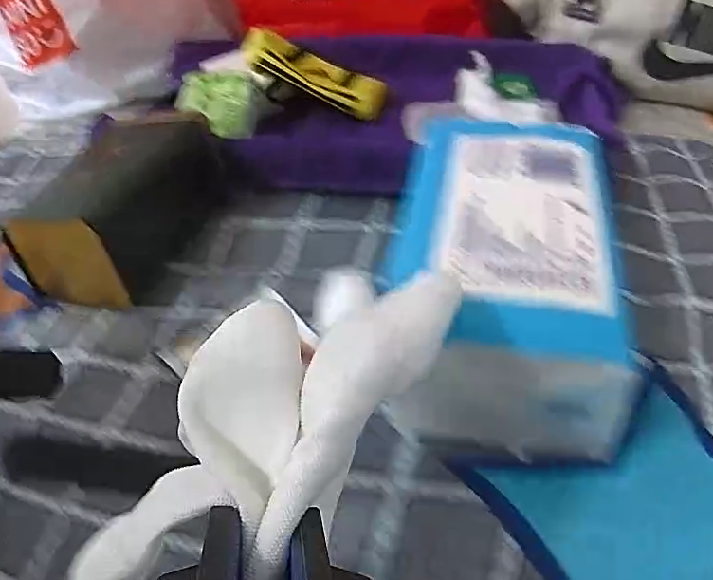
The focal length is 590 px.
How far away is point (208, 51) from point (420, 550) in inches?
18.68

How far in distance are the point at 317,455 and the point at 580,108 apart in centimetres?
34.4

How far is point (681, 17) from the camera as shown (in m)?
0.38

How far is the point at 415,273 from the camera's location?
205mm

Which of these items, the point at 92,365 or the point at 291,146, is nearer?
the point at 92,365

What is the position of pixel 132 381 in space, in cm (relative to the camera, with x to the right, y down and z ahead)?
(-10.4, 4.1, 25.6)

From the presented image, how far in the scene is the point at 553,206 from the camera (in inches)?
8.91

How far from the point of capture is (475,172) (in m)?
0.25

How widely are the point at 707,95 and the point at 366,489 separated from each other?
43.3 centimetres

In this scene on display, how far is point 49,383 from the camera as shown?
19.3 cm

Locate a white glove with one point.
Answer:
(301, 383)

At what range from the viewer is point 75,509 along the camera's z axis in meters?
0.20

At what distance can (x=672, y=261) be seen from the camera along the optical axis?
0.28 meters

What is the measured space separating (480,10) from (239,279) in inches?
13.24

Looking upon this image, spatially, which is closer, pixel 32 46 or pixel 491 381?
pixel 491 381

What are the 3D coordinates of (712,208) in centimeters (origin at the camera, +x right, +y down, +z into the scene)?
(22.1, -5.7, 31.1)

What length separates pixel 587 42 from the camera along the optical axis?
1.406 ft
